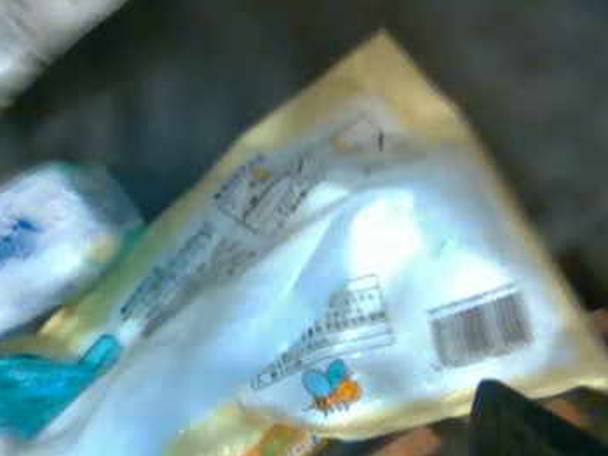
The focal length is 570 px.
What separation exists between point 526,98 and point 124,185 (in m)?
0.147

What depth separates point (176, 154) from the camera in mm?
194

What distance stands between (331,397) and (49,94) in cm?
13.5

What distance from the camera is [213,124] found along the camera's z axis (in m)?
0.195

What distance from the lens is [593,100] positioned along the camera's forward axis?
21.8 cm

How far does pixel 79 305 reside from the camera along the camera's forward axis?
167mm

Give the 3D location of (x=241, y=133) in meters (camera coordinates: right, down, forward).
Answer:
(-0.022, -0.033, 0.198)

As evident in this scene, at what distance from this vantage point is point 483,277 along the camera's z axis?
17.3 cm

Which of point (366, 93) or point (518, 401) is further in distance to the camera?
point (366, 93)

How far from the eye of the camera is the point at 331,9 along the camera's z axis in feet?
0.649

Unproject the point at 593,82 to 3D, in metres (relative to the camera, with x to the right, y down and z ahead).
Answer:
(0.102, -0.052, 0.217)

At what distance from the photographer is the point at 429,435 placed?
200mm

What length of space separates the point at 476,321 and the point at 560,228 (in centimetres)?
7.1

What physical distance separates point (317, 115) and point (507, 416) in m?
0.127

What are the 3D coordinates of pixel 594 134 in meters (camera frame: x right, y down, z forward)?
(0.103, -0.034, 0.220)

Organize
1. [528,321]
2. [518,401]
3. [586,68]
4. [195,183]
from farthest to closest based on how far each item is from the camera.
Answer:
1. [586,68]
2. [195,183]
3. [528,321]
4. [518,401]

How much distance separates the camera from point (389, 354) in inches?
6.52

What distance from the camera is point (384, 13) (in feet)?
0.660

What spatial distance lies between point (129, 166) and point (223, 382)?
0.273ft

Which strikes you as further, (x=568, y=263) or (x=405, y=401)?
(x=568, y=263)

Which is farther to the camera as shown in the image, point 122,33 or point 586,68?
point 586,68

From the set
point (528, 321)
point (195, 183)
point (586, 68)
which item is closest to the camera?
point (528, 321)
